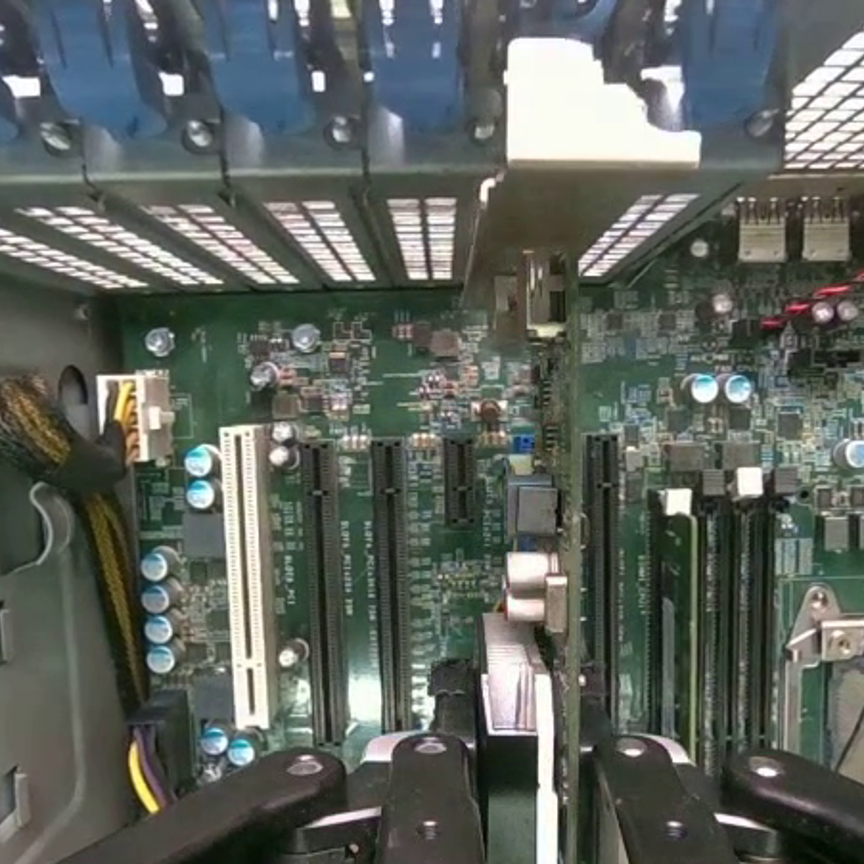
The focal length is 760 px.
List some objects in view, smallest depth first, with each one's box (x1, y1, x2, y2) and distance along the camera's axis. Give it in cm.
- blue plastic clip: [33, 0, 167, 140]; 9.3 cm
- blue plastic clip: [203, 0, 316, 134]; 9.5 cm
- blue plastic clip: [362, 0, 464, 132]; 9.6 cm
- blue plastic clip: [671, 0, 776, 130]; 9.8 cm
- black yellow cable bundle: [126, 726, 176, 814]; 19.5 cm

